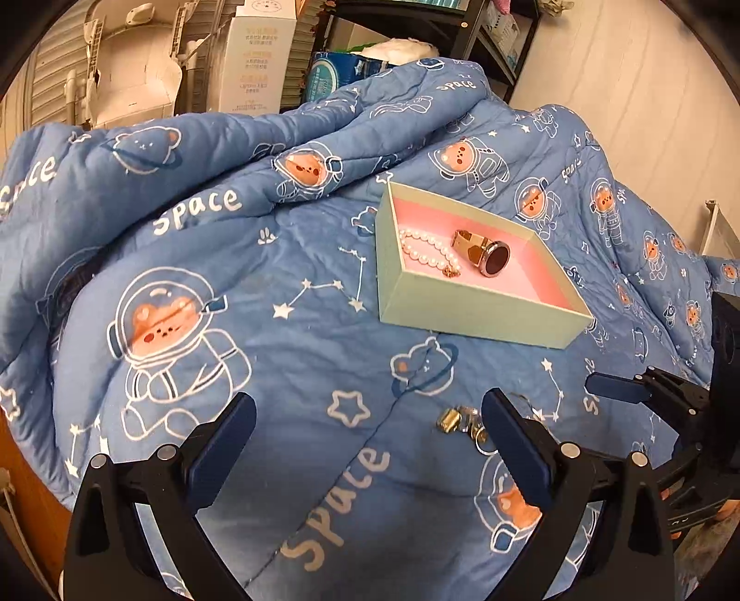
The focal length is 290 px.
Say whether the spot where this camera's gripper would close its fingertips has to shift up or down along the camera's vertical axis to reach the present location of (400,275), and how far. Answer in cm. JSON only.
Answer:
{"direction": "up", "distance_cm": 5.6}

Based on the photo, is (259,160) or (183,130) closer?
(183,130)

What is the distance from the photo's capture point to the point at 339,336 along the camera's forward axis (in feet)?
0.575

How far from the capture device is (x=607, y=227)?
0.387 meters

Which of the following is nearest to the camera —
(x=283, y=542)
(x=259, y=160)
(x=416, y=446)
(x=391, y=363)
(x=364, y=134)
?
(x=283, y=542)

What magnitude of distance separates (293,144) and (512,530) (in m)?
0.372

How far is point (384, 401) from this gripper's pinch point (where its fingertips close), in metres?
0.032

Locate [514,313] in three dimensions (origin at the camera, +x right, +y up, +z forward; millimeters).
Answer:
(110, -2, 195)

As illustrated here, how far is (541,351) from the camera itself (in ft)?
0.742

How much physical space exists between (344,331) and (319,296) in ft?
0.105

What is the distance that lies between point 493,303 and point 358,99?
14.32 inches

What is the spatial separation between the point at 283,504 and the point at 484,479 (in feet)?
0.361

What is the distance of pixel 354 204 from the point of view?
11.86 inches

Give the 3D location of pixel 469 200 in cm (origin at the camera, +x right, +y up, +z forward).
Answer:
(13.5, 15.0, 34.6)

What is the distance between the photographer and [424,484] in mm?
126

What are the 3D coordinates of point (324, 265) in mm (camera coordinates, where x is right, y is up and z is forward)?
(-34, 35, 216)

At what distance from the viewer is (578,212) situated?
1.275 feet

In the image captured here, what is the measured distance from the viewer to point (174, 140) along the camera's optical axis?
0.141m

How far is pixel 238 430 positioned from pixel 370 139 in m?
0.300

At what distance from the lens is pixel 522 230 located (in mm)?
303

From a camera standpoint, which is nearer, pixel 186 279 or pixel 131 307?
pixel 131 307

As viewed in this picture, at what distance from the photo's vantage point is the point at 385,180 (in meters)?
0.313

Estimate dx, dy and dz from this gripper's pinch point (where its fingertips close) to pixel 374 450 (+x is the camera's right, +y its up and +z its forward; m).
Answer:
(0.003, -0.037, 0.003)

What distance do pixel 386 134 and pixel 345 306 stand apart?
21.8 cm

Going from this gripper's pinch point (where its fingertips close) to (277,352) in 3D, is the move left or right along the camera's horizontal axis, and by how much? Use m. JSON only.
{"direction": "left", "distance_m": 0.051}

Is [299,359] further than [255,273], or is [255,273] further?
[255,273]

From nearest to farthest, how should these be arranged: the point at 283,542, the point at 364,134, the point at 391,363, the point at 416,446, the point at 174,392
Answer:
the point at 283,542, the point at 174,392, the point at 416,446, the point at 391,363, the point at 364,134
